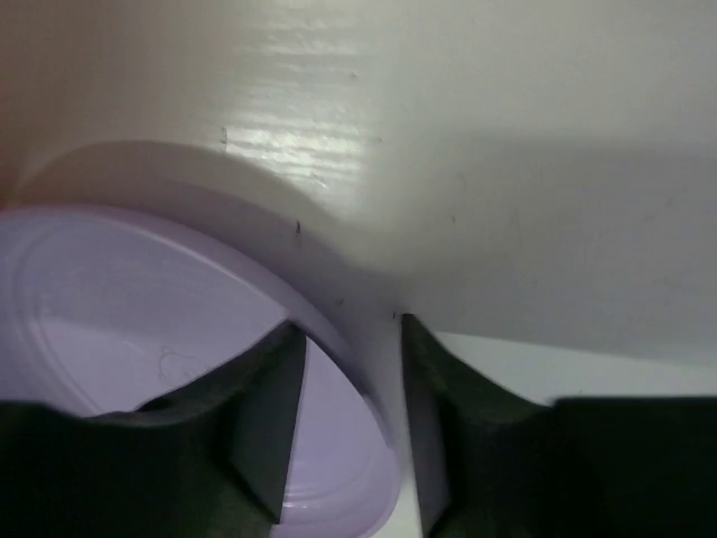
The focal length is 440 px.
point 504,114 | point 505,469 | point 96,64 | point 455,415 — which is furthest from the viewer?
point 96,64

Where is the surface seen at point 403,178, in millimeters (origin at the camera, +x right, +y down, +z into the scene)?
(10, -24, 119)

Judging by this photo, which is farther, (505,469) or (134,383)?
(134,383)

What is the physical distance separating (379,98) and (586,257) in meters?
0.069

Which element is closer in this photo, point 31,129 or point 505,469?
point 505,469

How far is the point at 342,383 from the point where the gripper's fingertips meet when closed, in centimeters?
2.9

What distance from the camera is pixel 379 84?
4.22 inches

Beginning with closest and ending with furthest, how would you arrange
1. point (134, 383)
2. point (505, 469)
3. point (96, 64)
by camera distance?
point (505, 469)
point (96, 64)
point (134, 383)

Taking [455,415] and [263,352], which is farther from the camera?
[263,352]

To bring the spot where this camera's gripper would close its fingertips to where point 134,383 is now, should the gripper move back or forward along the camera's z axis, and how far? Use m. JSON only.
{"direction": "forward", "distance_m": 0.048}

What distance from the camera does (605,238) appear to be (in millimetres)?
114

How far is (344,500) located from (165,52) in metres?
0.195

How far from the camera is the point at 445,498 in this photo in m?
0.063

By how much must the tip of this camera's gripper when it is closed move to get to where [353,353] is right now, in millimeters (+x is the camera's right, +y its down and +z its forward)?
(0, 13, 10)

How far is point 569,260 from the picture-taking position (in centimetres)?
12.0

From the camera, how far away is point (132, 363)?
18.8cm

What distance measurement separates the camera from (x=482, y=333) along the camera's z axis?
0.142m

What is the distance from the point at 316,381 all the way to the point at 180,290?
0.059 meters

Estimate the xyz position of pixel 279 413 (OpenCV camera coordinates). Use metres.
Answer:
(-0.021, 0.035, 0.104)

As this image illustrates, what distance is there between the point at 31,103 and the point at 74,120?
15 millimetres

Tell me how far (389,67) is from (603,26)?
0.150ft

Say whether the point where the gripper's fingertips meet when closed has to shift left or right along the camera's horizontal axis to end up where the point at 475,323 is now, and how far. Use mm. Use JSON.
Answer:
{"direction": "right", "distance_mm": 40}

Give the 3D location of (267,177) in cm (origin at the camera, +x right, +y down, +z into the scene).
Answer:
(-3.0, -2.6, 13.0)

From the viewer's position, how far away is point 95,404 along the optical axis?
216mm

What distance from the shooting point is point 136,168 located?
141mm

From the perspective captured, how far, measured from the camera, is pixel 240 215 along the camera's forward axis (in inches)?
5.53
